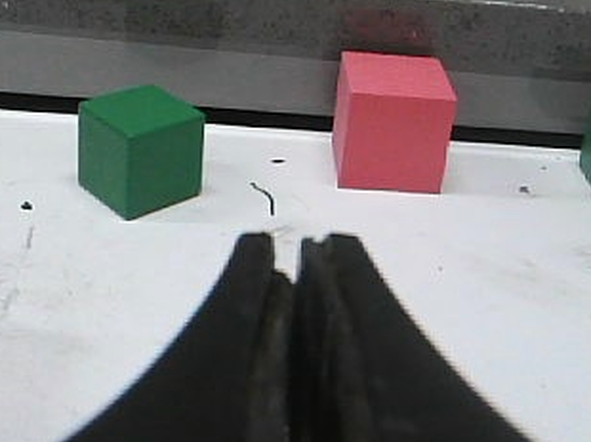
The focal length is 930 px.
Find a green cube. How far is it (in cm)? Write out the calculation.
Position in the image: (140, 136)
Endpoints: (141, 86), (141, 216)
Apparent size = 216 - 86 = 130 px
True size ≈ 7.0 cm
Distance from the camera = focal length · true size / apparent size = 930 · 7.0 / 130 = 50.1 cm
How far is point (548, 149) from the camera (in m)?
0.603
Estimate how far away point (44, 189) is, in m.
0.495
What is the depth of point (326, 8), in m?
0.559
